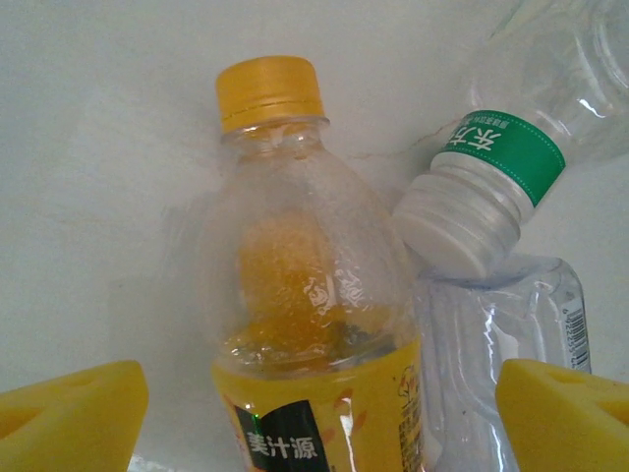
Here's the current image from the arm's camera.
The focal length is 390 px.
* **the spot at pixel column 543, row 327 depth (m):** 0.122
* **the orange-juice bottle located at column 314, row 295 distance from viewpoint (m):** 0.098
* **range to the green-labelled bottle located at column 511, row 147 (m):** 0.121
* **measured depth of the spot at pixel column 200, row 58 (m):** 0.137
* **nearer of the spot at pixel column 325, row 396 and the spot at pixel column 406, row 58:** spot at pixel column 325, row 396
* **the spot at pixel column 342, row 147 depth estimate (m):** 0.152
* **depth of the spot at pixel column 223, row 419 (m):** 0.143
